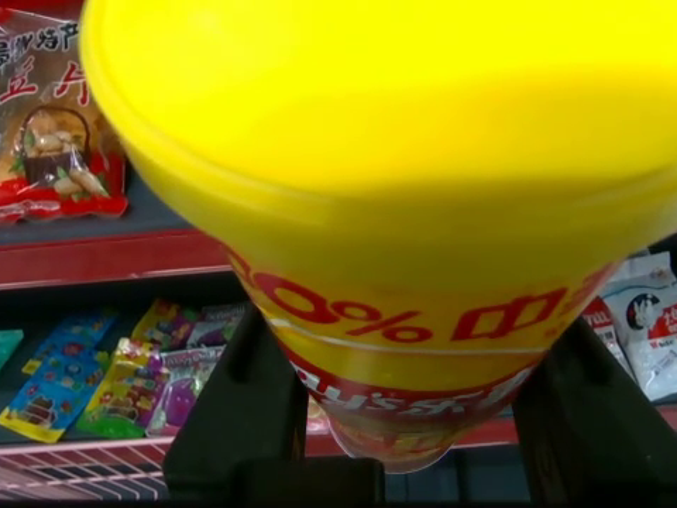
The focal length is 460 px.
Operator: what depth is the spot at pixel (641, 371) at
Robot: around 63 centimetres
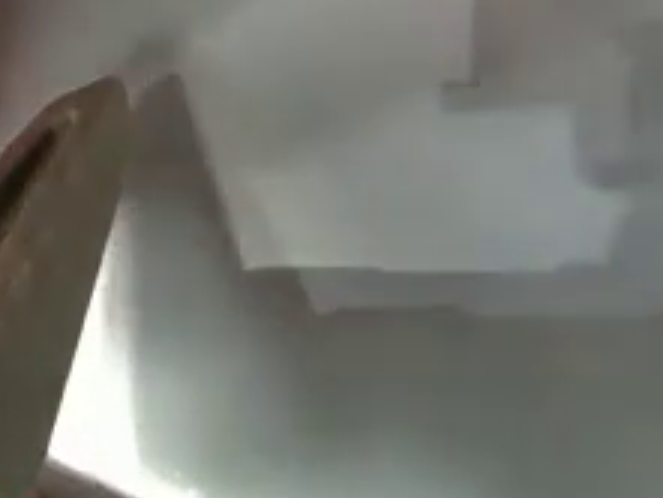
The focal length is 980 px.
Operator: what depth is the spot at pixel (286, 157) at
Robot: around 14 centimetres
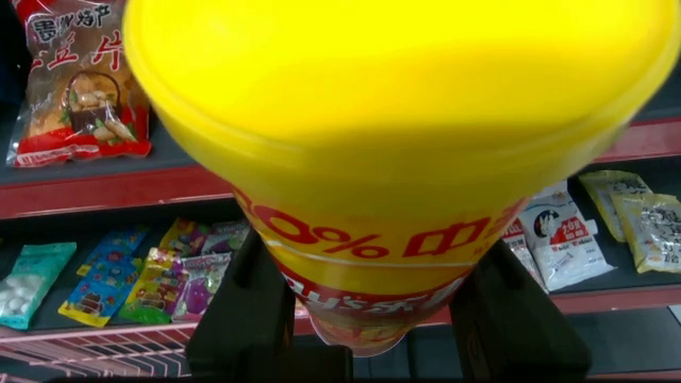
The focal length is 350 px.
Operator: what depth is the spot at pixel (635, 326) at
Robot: around 99 centimetres
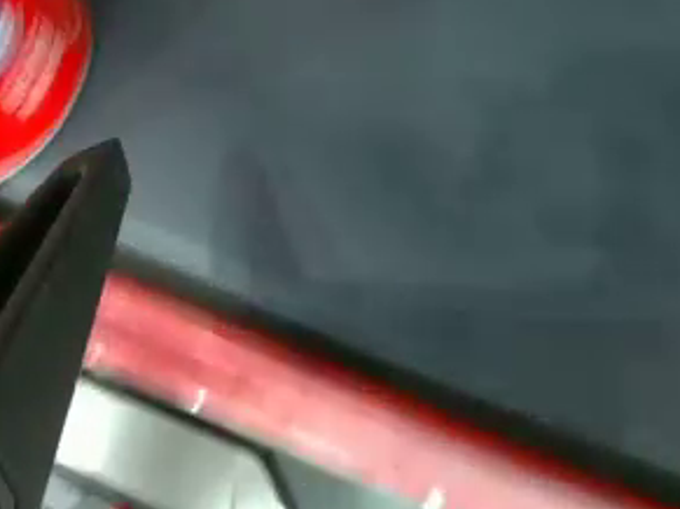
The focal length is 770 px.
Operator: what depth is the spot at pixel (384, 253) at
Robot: around 17 centimetres
